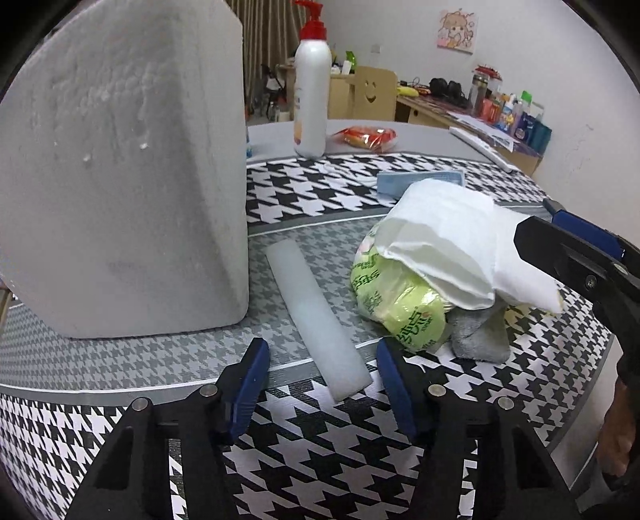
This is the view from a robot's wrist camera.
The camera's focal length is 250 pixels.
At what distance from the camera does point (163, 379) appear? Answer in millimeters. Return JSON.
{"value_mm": 108}
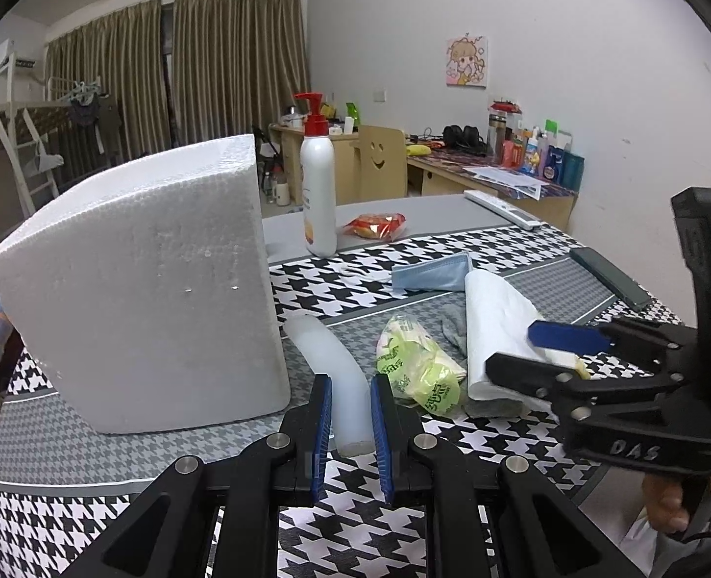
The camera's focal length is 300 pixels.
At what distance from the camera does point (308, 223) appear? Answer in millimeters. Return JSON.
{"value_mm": 349}
